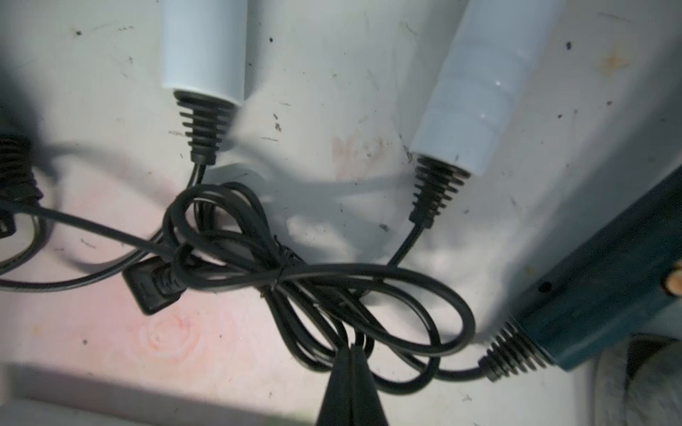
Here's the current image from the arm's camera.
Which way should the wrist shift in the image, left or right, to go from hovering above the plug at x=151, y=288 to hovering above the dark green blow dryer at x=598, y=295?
Right.
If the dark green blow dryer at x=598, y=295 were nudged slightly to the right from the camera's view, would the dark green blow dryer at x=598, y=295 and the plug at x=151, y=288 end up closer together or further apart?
Further apart.
